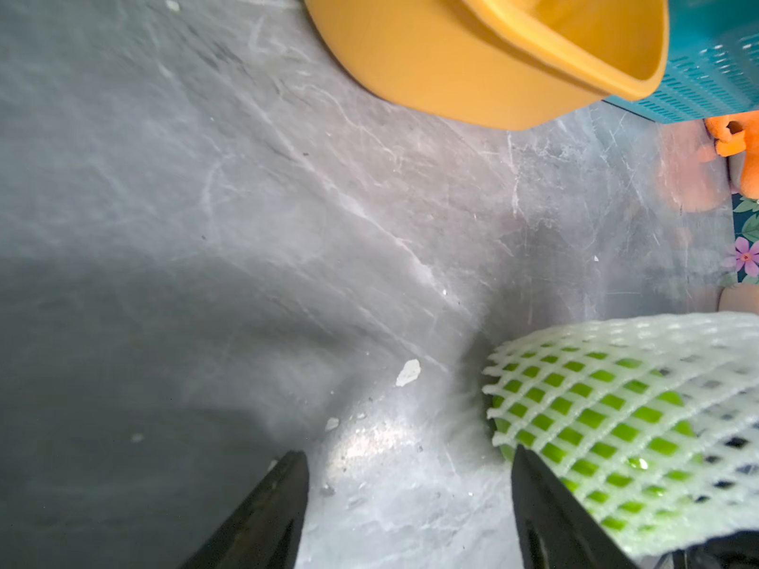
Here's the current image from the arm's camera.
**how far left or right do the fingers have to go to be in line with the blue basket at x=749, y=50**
right: 6.9 inches

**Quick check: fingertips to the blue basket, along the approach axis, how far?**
5.5 inches

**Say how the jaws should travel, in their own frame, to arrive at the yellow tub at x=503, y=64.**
right: 1.1 inches / up: 4.0 inches / forward: 2.5 inches

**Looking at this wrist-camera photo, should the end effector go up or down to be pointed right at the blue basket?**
up

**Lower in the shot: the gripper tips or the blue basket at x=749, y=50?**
the gripper tips

